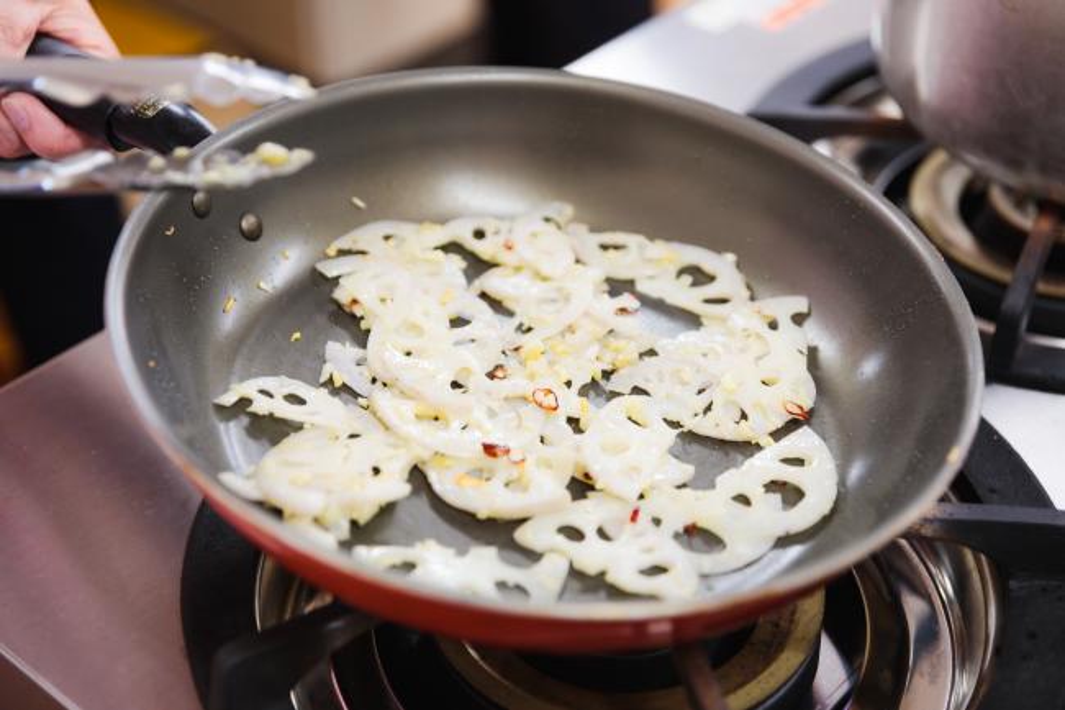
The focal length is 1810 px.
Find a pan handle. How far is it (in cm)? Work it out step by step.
Position in the image: (125, 117)
Endpoints: (28, 53), (194, 145)
Size in the image = sqrt((194 - 28)^2 + (145 - 53)^2) = 190 px
Actual size: about 6.0 cm
Depth = focal length * actual size / size in the image = 1810 * 6.0 / 190 = 57.2 cm
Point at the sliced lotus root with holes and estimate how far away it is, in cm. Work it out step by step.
Position in the image: (471, 569)
Endpoints: (353, 553), (564, 582)
Size in the image = sqrt((564 - 353)^2 + (582 - 553)^2) = 213 px
Actual size: about 6.2 cm
Depth = focal length * actual size / size in the image = 1810 * 6.2 / 213 = 52.7 cm
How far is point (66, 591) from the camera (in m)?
0.532
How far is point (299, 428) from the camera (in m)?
0.573
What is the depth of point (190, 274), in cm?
59.3
